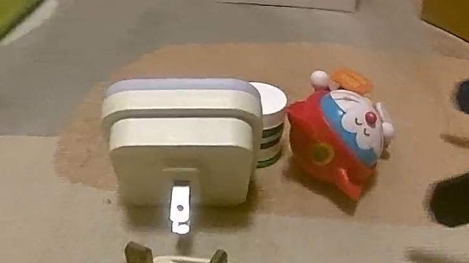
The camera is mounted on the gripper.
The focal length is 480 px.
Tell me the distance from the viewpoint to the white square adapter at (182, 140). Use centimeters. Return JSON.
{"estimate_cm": 17.0}

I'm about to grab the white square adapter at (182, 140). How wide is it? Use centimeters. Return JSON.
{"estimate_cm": 5.5}

